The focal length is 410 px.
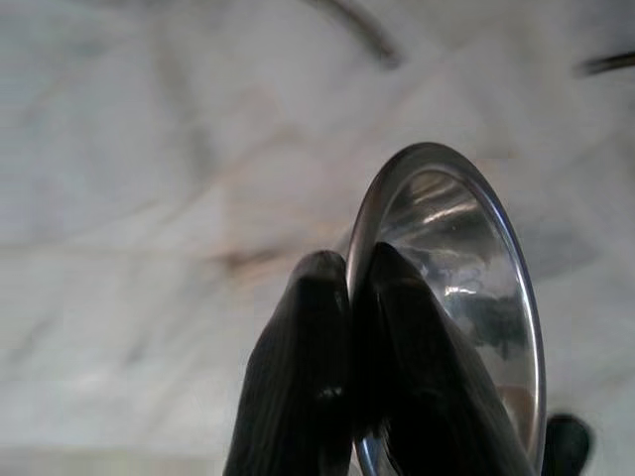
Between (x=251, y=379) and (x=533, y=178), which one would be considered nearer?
(x=251, y=379)

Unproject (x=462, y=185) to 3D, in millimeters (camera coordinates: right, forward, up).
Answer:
(51, 143, 20)

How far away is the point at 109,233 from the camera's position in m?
0.80

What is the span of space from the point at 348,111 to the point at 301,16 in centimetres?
22.4

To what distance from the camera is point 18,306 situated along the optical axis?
2.639 ft

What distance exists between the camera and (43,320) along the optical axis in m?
0.80

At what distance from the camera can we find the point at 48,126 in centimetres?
81.1

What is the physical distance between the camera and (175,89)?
801 mm

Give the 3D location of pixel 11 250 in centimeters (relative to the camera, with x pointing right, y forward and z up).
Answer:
(-62.4, 80.9, -1.5)

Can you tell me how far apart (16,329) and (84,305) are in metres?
0.15

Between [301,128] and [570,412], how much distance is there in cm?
69.8

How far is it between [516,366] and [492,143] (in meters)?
0.72

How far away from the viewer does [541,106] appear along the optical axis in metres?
0.79

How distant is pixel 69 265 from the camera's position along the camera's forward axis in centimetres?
80.3

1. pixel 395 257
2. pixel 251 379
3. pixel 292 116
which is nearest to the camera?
pixel 251 379

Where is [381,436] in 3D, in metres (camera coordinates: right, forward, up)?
(0.010, 0.066, -0.032)

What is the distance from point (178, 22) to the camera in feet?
2.66

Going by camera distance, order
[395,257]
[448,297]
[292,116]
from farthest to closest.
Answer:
[292,116] > [448,297] > [395,257]

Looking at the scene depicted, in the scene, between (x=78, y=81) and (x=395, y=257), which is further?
(x=78, y=81)

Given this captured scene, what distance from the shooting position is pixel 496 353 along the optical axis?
16.3 centimetres

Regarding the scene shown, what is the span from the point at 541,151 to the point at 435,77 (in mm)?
255

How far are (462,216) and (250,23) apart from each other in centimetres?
81.1
